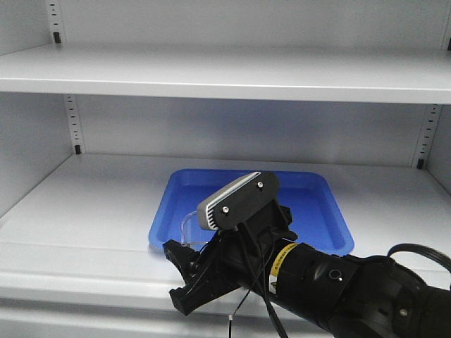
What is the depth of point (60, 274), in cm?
54.0
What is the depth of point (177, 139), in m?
0.89
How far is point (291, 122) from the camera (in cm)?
84.8
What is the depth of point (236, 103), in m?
0.84
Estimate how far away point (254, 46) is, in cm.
78.2
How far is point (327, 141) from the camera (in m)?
0.86
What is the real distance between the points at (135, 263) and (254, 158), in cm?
44.5
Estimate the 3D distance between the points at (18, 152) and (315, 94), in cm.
58.7
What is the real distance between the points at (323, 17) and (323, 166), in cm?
33.9
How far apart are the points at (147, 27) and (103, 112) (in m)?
0.24
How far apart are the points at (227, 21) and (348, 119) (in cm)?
36.4
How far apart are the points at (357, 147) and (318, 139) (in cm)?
10.1
